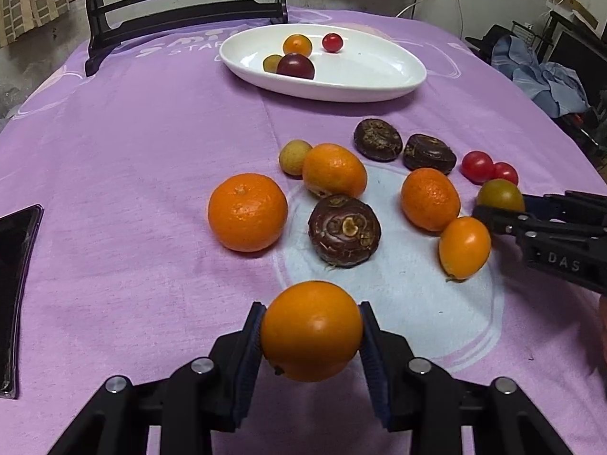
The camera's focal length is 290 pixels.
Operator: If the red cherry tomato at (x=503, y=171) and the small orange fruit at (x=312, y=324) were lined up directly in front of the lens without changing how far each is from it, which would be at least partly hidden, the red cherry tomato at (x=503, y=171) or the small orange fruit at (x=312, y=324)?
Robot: the red cherry tomato
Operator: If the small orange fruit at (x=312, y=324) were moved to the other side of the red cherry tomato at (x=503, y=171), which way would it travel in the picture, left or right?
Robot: right
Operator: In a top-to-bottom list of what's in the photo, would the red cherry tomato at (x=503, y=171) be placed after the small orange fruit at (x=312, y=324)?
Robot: no
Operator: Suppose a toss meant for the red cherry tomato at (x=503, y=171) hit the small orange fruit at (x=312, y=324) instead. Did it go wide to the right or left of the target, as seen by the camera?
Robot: left
